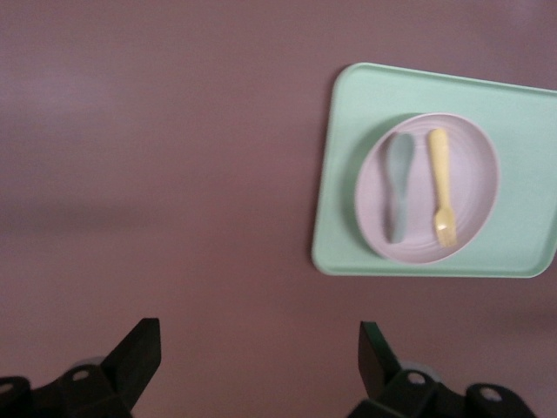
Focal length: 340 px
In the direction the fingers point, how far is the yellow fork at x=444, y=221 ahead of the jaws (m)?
about 0.291 m
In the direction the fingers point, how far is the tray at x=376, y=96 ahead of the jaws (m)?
about 0.256 m
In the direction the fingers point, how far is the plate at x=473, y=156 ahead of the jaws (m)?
about 0.293 m
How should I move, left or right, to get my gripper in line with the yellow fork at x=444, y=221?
right
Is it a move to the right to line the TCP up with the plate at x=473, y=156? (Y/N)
Y
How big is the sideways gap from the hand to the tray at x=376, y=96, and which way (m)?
0.124 m to the right
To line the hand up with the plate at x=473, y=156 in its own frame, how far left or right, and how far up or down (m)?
0.265 m to the right, 0.112 m up
